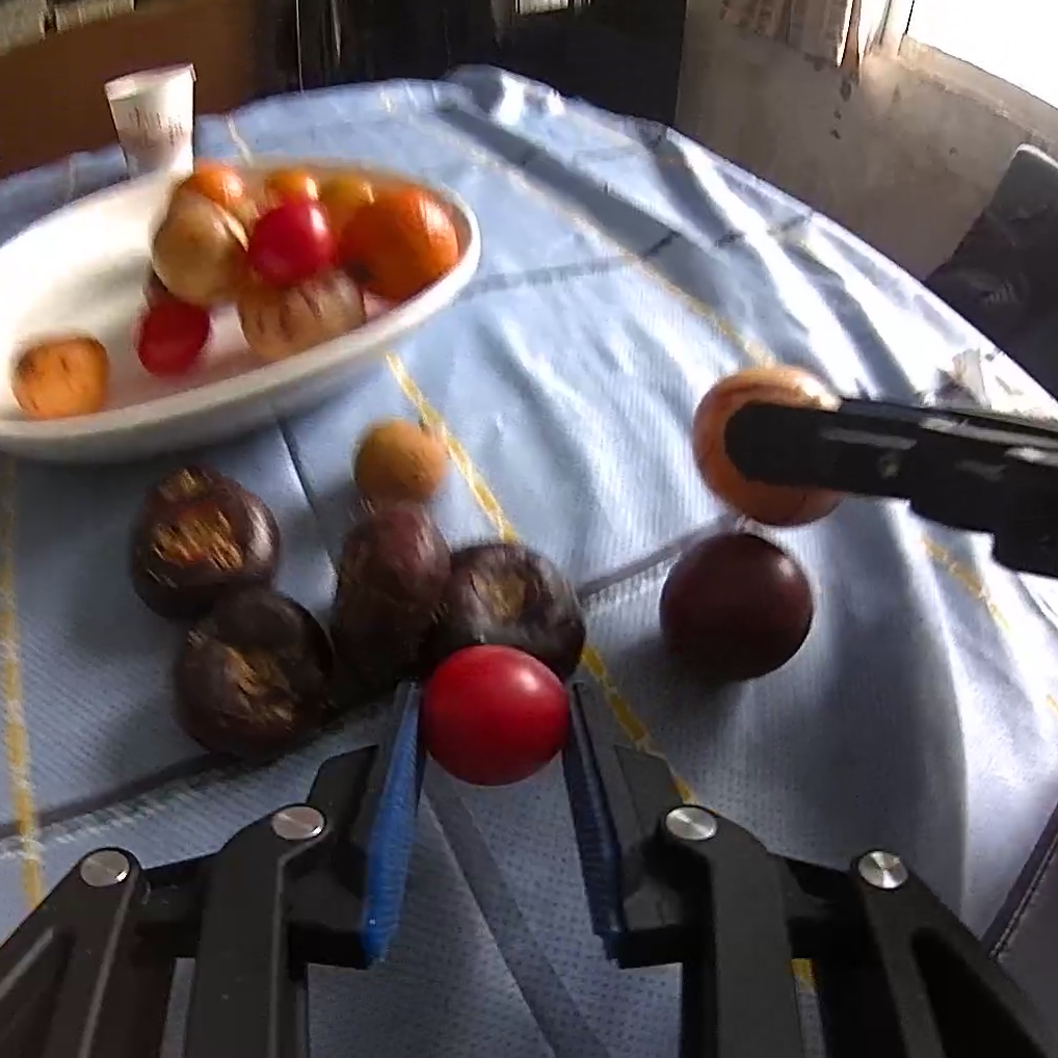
Which way, right or left in the camera view, would the cup need to slide to close the horizontal gap with the small red fruit seen at [492, 713]?
Right.

Scanning the photo bottom row first and moving up, which gets encountered later, the cup or the dark red fruit seen at [735, 609]?
The cup.

Which word wrongly describes where the small red fruit seen at [492, 713] is relative to the cup, left or right?
Left.

Is it true that the cup is closer to the camera than the dark red fruit seen at [735, 609]?
No.

